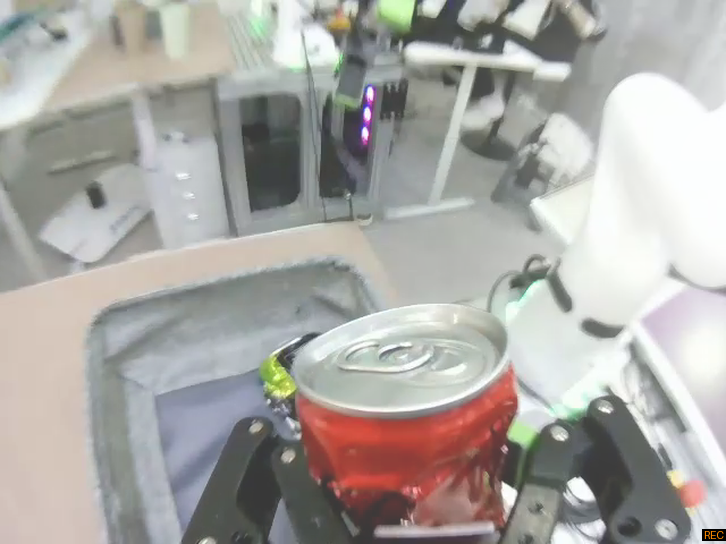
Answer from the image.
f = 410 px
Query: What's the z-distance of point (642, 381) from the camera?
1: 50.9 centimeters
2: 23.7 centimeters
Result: 1
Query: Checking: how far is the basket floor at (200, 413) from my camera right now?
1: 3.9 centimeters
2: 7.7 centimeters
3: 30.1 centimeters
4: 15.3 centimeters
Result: 3
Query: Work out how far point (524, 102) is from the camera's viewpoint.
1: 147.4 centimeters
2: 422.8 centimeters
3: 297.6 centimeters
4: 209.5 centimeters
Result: 3
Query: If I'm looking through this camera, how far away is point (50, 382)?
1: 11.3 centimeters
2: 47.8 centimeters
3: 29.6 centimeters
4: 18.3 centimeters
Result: 3
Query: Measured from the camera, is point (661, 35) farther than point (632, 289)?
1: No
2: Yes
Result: 2
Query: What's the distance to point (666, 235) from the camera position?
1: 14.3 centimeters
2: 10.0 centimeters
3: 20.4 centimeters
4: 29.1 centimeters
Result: 4
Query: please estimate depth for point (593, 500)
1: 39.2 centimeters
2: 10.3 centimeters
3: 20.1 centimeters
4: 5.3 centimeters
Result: 1
